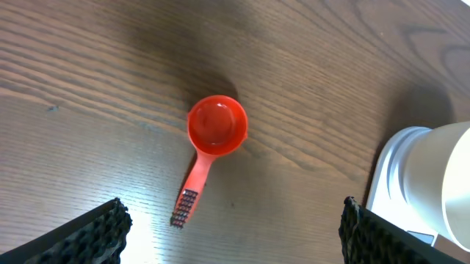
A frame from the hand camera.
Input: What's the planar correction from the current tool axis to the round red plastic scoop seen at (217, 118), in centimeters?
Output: left by 2.2, down by 3.5
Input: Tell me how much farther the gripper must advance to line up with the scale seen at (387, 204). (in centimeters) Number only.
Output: 19.6
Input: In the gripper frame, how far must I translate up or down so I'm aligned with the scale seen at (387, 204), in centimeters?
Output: down by 17.9
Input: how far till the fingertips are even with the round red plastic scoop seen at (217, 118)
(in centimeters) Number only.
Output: 18.2
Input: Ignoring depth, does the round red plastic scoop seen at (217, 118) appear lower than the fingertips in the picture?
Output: no
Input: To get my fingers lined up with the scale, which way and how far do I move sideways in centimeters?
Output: right by 22.2
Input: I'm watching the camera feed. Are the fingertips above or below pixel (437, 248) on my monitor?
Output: above
